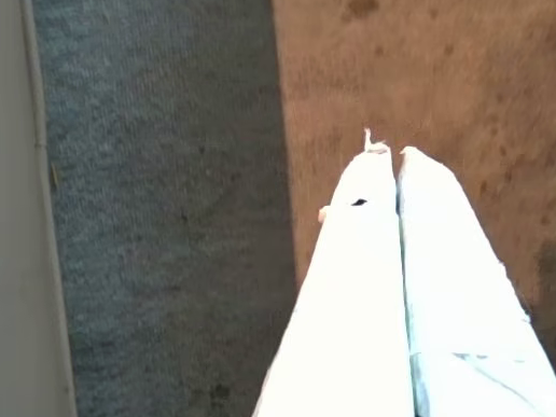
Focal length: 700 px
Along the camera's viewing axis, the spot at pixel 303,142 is 53.8 cm out.
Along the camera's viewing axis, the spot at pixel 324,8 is 52.8 cm out.
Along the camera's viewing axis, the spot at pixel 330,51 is 53.0 cm out.
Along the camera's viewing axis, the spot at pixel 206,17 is 53.7 cm out.
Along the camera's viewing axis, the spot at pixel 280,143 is 54.0 cm out.
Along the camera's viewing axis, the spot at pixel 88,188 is 55.6 cm out.
